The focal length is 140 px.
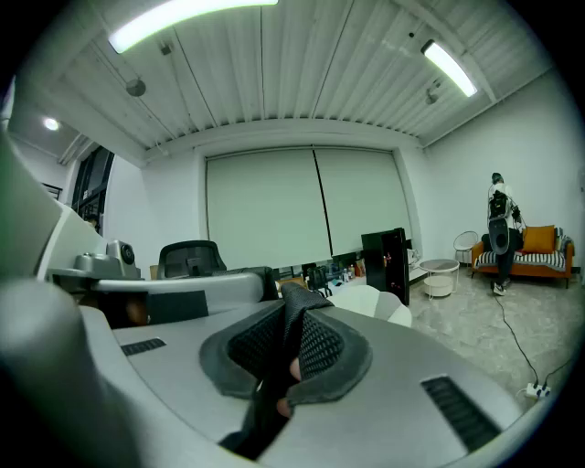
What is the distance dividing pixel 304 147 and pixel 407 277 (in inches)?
92.98

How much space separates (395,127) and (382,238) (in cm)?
225.5

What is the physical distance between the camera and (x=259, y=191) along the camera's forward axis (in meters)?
1.900

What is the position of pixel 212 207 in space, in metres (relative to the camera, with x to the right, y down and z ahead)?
(-1.112, -0.328, 1.809)

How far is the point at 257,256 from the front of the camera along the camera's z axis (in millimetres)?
1823

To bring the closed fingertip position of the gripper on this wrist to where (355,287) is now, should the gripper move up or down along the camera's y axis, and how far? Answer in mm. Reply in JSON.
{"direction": "down", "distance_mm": 580}

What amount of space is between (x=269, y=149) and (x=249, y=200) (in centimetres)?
87.0

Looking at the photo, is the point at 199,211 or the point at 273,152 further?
the point at 273,152

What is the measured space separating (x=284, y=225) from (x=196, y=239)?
3.845 ft

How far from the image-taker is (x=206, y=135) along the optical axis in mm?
1607

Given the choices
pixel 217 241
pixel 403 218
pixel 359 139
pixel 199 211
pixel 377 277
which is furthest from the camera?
pixel 403 218

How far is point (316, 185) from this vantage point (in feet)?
6.579

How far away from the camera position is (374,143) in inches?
79.59

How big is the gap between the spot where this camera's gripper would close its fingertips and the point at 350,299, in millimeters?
1511

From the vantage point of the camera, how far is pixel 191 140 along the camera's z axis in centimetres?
158.3

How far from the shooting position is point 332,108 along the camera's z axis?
1.583 meters

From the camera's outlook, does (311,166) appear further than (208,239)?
Yes

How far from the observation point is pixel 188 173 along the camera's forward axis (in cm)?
162.3

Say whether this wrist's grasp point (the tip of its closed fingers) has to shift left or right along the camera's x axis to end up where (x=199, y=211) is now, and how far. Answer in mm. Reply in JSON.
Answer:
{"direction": "left", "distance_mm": 1193}

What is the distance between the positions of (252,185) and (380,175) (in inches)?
87.28

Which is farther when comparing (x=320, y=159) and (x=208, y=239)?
(x=320, y=159)

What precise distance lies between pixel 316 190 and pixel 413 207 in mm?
1871

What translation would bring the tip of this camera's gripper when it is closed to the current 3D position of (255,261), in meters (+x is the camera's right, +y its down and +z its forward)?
(-0.467, 0.379, 1.708)

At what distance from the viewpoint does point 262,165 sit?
1.939m

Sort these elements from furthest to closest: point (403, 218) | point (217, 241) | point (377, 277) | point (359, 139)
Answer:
point (403, 218) > point (359, 139) > point (217, 241) > point (377, 277)

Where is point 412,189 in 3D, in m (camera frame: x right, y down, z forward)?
(2.229, -0.736, 1.984)

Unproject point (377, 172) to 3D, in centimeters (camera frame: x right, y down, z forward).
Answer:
(156.2, -104.2, 215.2)
